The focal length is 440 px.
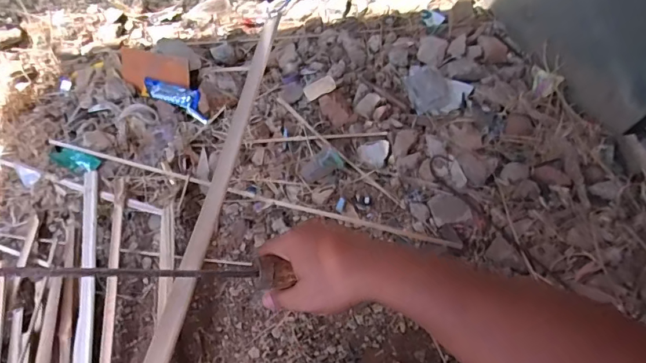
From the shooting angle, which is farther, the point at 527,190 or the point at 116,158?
the point at 116,158

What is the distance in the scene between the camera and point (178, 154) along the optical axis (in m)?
1.02

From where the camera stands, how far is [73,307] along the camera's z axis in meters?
0.82

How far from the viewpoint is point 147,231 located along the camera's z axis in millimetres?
960

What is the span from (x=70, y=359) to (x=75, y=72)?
2.566 ft

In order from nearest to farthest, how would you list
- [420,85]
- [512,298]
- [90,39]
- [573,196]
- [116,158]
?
1. [512,298]
2. [573,196]
3. [116,158]
4. [420,85]
5. [90,39]

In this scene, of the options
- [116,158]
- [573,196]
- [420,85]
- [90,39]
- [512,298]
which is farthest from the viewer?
[90,39]

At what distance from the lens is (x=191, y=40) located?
4.296 feet

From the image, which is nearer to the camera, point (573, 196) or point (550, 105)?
point (573, 196)

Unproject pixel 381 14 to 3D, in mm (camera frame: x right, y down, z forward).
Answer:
(178, -505, 1336)

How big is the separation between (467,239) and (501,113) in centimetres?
36.0

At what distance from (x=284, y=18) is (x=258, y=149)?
52.2 cm

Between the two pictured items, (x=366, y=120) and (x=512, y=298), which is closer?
(x=512, y=298)

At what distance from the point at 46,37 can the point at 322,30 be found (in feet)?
2.67

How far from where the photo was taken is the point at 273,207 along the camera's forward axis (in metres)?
0.97

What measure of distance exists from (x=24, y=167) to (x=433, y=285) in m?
1.01

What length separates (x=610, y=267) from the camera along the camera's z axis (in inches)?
31.76

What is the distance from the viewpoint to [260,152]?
103.9 cm

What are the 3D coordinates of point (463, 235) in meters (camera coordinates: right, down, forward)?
(0.285, 0.109, 0.896)

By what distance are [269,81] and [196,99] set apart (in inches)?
8.29

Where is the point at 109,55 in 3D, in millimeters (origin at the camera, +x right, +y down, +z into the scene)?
(-583, -345, 1210)

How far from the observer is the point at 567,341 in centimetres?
29.0

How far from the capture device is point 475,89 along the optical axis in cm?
111.9
